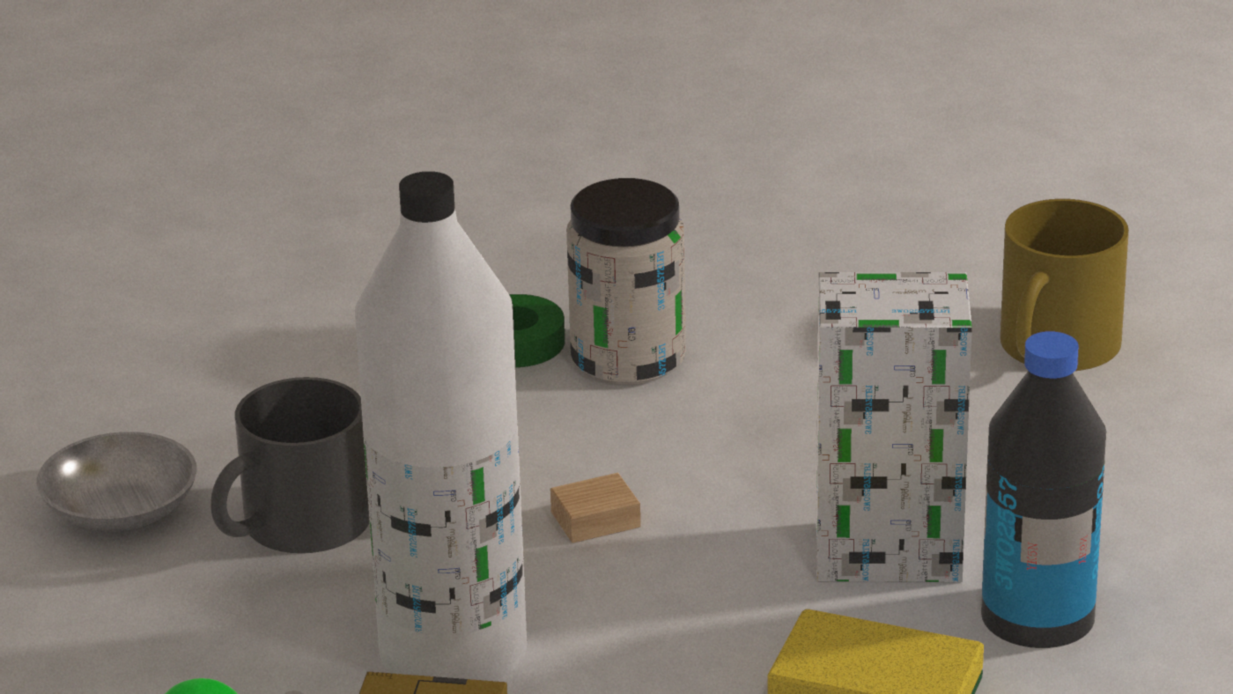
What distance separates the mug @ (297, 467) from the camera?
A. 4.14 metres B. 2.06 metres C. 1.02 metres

B

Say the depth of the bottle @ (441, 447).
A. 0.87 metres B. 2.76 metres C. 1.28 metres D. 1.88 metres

D

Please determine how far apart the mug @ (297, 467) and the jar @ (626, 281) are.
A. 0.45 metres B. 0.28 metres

B

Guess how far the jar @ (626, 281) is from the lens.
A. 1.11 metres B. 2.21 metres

B

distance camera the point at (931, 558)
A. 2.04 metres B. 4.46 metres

A

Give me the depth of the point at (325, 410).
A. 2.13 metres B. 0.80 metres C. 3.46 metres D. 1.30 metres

A

